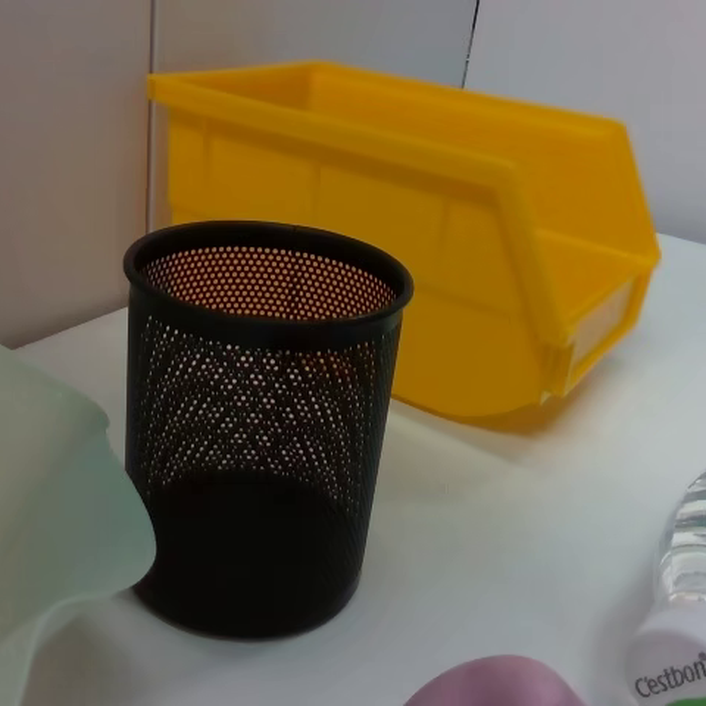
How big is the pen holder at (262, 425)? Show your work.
True size ≈ 13.0 cm
Edge pixels: (268, 222), (268, 639)
Size in pixels = 639 − 222 = 417 px
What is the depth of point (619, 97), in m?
0.711
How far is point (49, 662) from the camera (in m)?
0.252
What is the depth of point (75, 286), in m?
0.441
